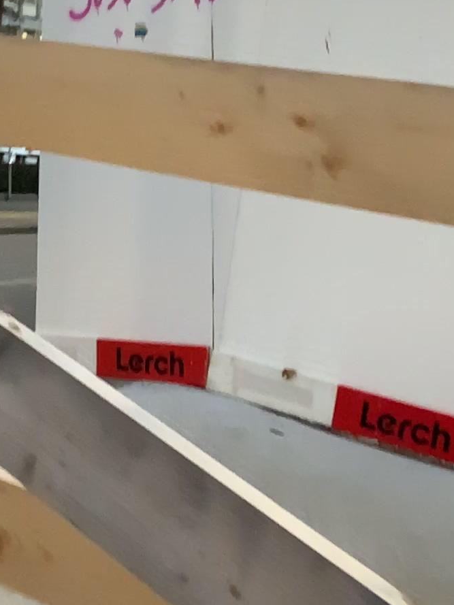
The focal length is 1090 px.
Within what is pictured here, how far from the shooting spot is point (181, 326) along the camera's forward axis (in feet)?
13.4

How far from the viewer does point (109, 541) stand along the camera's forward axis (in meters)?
0.98

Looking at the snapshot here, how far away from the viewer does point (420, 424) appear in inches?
143

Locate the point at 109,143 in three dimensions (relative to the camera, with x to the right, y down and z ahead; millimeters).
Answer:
(-130, -177, 1191)

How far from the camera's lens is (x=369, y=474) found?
3400 mm

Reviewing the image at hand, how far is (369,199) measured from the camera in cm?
106

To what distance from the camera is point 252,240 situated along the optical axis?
155 inches

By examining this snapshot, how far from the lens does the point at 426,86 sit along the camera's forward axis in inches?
39.9

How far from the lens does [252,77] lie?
1114mm

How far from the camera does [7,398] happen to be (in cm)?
104

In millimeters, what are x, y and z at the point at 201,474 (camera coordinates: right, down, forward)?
(-23, 151, 967)
